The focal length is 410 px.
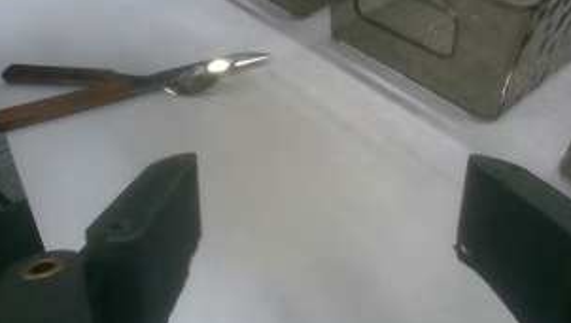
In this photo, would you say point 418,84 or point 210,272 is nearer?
point 210,272

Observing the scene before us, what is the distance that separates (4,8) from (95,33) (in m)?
0.139

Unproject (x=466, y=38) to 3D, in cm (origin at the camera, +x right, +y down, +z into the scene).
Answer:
(10.2, -6.9, 22.7)

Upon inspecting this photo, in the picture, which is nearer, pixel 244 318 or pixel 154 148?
pixel 244 318

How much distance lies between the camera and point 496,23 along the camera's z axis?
208 mm

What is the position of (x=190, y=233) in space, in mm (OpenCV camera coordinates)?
(-21, 16, 92)

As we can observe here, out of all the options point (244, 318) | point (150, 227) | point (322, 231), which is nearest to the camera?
point (150, 227)

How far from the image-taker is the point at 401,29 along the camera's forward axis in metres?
0.266

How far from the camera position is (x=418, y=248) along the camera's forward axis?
201mm

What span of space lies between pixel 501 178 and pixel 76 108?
0.974ft

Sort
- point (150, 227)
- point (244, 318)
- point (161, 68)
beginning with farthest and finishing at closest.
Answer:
point (161, 68), point (244, 318), point (150, 227)

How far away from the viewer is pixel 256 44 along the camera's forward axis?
0.339 meters

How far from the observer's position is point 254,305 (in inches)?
7.51

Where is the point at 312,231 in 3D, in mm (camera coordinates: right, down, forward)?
(14, 36, 214)

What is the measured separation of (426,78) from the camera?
0.885 feet

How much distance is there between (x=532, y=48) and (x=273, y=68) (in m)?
0.172

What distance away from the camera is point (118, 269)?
2.58 inches

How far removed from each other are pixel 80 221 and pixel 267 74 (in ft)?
0.530

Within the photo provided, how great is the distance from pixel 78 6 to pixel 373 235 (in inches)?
15.15

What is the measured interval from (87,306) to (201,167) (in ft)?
0.650

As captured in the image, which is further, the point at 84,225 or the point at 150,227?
the point at 84,225

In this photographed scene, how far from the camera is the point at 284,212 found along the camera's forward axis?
0.224m

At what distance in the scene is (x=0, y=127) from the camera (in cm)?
29.7
